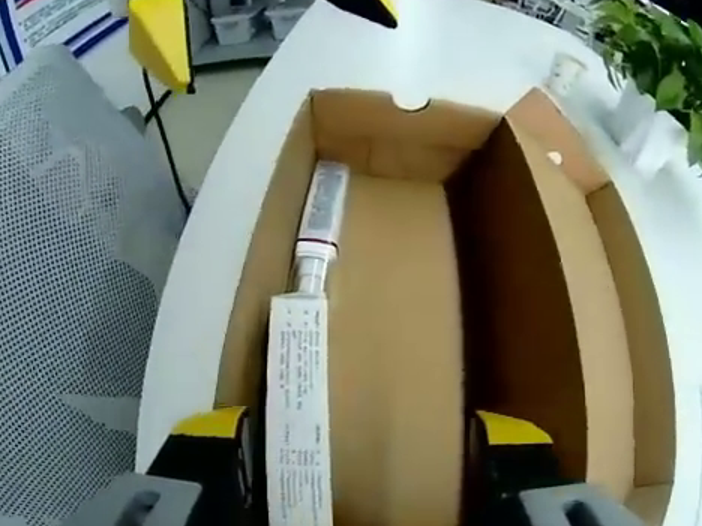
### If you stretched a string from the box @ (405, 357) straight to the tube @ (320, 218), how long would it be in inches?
4.4

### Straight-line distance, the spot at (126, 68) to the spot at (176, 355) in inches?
76.5

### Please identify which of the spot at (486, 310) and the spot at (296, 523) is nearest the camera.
spot at (296, 523)

